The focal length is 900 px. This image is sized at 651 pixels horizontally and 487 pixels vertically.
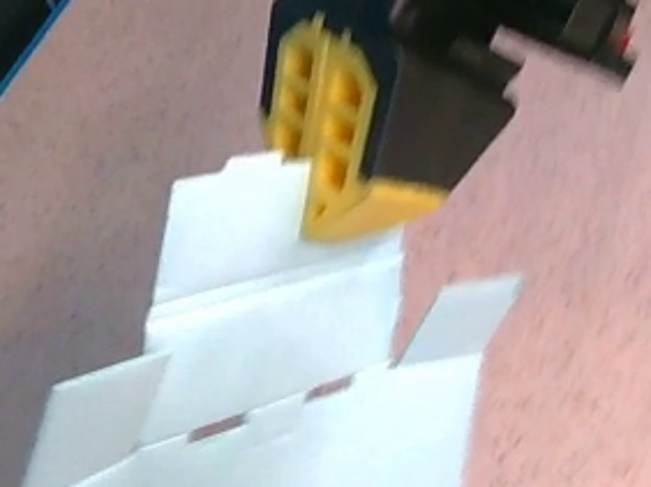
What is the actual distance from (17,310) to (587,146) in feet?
1.297

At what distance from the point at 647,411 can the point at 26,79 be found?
0.536 meters

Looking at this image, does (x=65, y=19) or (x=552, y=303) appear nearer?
(x=552, y=303)

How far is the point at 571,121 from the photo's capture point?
23.29 inches

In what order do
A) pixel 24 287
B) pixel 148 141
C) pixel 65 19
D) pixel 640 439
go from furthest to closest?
pixel 65 19, pixel 148 141, pixel 24 287, pixel 640 439

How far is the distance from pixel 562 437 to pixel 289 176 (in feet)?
0.995

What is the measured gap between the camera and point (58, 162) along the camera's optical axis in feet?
2.222

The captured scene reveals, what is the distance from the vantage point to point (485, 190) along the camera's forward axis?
580 millimetres

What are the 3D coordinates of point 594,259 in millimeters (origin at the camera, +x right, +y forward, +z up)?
(156, 540, -8)

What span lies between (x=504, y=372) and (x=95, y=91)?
393 millimetres

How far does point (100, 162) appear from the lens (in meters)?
0.667

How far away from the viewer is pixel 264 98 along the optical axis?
264 millimetres

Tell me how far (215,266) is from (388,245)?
0.226 ft

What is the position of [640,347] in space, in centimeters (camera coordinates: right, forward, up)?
(17.0, 50.7, -5.5)

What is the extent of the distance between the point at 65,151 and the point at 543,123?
35.5 cm

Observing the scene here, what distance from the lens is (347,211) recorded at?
9.79 inches

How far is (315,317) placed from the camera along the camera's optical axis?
0.920ft

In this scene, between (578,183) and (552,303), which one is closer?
(552,303)

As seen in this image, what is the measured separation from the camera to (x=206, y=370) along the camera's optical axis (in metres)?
0.258

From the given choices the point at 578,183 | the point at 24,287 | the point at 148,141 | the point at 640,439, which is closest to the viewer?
the point at 640,439

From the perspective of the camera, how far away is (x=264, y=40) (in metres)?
0.694

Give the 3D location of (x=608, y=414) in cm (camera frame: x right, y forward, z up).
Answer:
(14.8, 49.4, -8.8)

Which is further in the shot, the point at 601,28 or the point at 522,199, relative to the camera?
the point at 522,199
